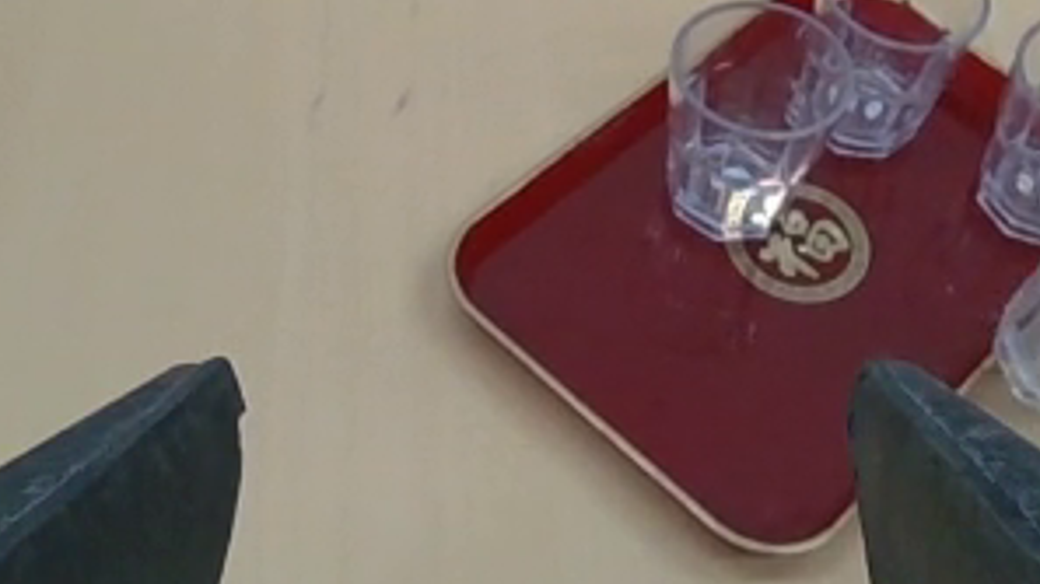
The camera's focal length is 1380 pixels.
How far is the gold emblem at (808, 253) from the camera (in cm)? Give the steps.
Real span ≈ 3.9 cm
Opposite edges: (778, 218), (844, 296)
Apparent span = √((844 − 778)² + (296 − 218)²) = 102 px
Depth = focal length × real span ÷ apparent span = 1380 × 3.9 ÷ 102 = 52.8 cm
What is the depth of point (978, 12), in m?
0.533
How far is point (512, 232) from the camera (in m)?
0.503
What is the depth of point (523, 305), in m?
0.486
